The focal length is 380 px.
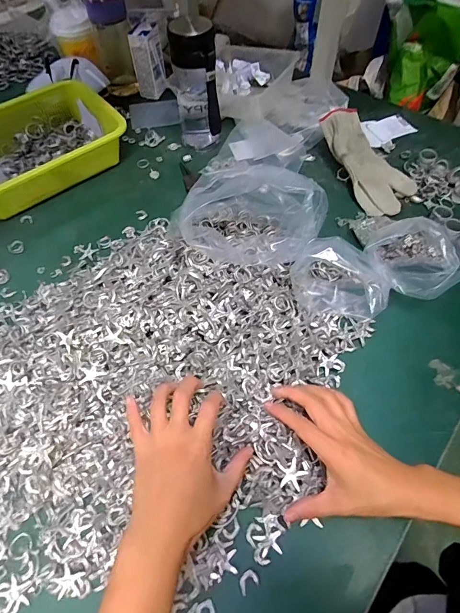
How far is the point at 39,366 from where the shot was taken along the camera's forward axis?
1.366 feet

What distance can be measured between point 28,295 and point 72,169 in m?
0.217

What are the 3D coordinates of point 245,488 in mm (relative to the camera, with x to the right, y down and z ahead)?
(15, 180, 378)

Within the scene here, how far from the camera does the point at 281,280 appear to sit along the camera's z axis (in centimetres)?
49.3

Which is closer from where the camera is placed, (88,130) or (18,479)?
(18,479)

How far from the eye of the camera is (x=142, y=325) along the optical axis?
1.420 ft

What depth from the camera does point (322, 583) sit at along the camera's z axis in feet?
1.122

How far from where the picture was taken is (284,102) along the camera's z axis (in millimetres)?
673

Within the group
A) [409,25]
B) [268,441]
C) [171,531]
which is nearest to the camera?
[171,531]

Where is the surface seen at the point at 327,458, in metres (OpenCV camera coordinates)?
(0.089, 0.139, 0.350)

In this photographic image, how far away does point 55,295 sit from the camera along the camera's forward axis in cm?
49.8

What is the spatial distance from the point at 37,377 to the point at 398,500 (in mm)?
373

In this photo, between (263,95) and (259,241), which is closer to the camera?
(259,241)

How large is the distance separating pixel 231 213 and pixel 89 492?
15.70 inches

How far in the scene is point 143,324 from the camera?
43.3cm

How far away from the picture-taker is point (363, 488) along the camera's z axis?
33.8 cm

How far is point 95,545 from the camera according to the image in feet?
1.157

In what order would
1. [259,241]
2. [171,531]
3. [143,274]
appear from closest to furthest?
[171,531] < [143,274] < [259,241]

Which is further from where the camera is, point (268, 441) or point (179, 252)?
point (179, 252)

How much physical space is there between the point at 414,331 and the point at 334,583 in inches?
11.14

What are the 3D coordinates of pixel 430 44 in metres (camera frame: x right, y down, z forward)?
(0.678, -0.886, 1.291)

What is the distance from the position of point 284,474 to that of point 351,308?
0.225 metres

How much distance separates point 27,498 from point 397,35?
168.3 cm
